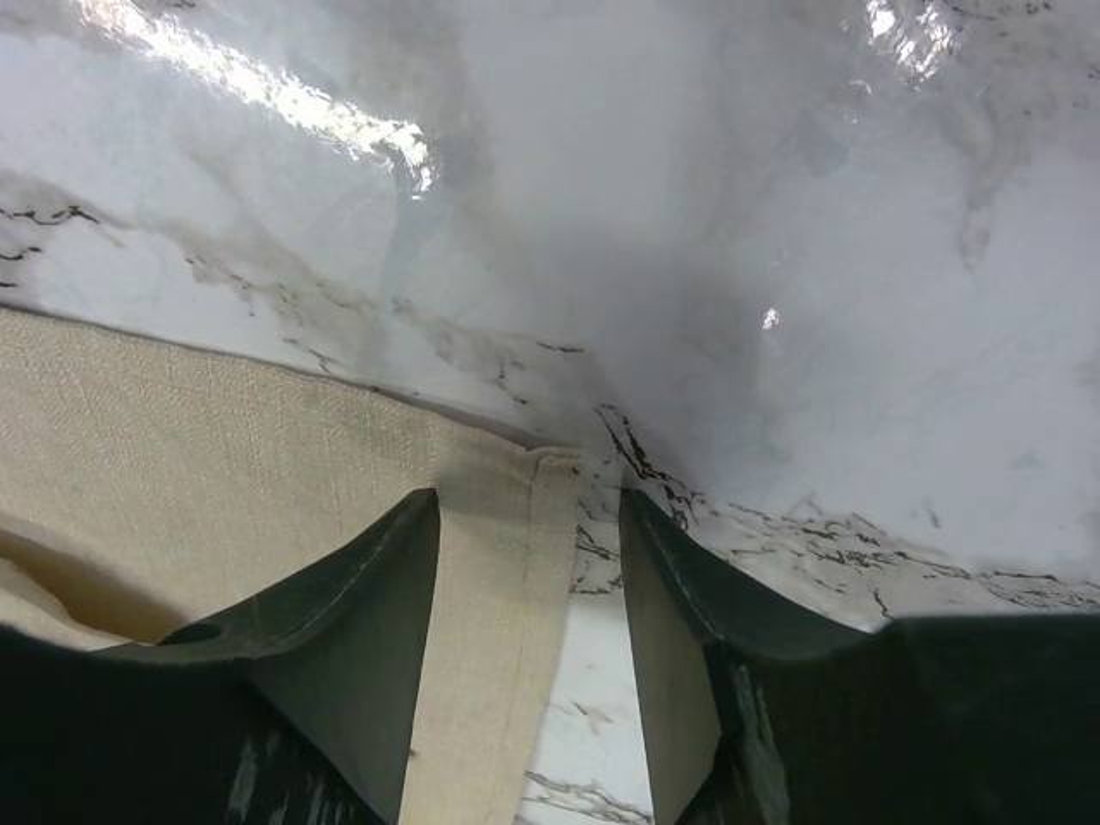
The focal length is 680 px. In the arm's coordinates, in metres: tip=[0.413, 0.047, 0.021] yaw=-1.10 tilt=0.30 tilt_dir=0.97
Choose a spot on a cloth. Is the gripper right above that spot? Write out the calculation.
Cloth: at (177, 476)
Where the gripper would land: (531, 489)
Offset right in the picture ≈ -0.091 m
Offset up in the picture ≈ -0.007 m
Picture right, in the arm's axes = (cos(yaw), sin(yaw)) = (cos(-1.10), sin(-1.10)) = (0.454, -0.891)
Picture up, in the arm's axes = (-sin(yaw), cos(yaw)) = (0.891, 0.454)
Move = offset right × picture right + offset up × picture up = -0.091 × (0.454, -0.891) + (-0.007) × (0.891, 0.454) = (-0.048, 0.078) m
Target = tip + move = (0.413, 0.047) + (-0.048, 0.078) = (0.365, 0.125) m
Length of the move = √((-0.048)² + 0.078²) = 0.092 m
Lined up (within 0.02 m)? 0.092 ≥ 0.02, so no
